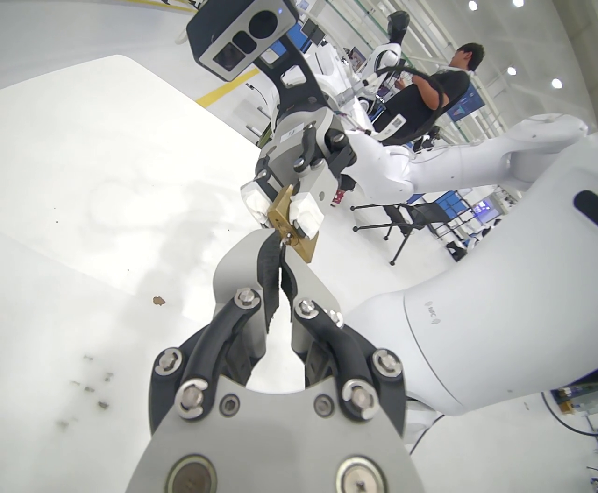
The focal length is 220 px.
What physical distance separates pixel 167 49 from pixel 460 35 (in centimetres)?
513.8

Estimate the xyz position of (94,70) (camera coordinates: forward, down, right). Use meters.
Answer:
(0.421, -0.371, -0.391)

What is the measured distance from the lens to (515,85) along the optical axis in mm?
3748

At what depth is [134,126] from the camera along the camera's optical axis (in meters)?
0.41

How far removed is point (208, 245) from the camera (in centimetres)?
37.4

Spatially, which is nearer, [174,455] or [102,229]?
[174,455]

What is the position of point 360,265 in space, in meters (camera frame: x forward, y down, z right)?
(2.206, 0.167, 0.774)

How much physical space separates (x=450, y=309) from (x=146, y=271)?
0.43m

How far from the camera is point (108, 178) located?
323 mm

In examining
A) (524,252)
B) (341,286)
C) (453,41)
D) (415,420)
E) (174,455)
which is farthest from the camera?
(453,41)

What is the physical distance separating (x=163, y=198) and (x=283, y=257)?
33.5 cm

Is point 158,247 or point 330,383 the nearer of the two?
point 330,383

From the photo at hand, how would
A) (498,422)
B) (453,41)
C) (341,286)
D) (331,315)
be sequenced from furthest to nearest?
(453,41), (498,422), (341,286), (331,315)

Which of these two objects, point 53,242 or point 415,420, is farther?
point 415,420

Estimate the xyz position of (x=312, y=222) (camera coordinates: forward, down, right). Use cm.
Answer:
(13.6, -1.6, 1.8)

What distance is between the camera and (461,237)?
428.5 centimetres

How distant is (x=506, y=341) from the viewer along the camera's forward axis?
263 mm

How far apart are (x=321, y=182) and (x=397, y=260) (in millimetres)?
3190

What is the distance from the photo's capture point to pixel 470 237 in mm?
4156

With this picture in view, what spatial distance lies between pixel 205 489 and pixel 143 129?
1.781 feet

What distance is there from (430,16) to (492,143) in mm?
5684

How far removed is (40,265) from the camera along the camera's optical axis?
217 millimetres

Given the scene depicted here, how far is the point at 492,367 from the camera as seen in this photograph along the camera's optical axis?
273 mm
